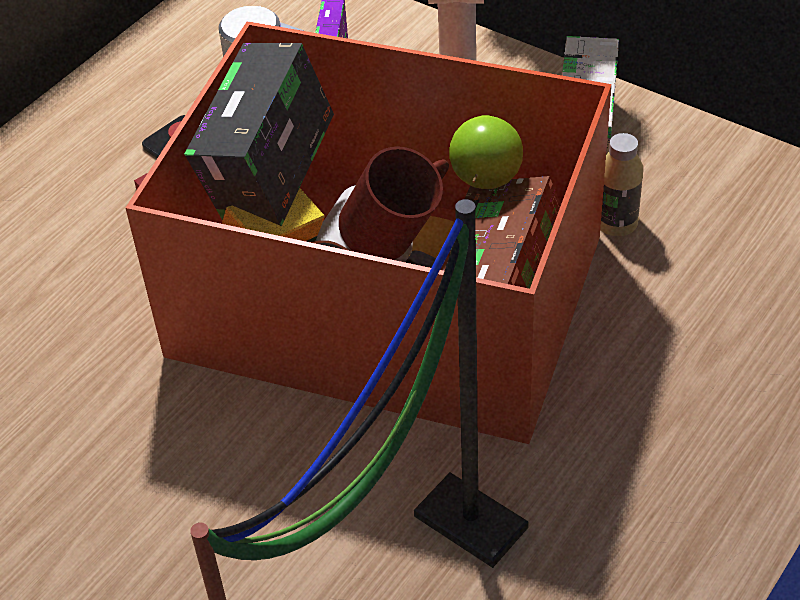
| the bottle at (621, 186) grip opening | 0.04 m |
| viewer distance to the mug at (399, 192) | 1.51 m |
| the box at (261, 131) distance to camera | 1.40 m |
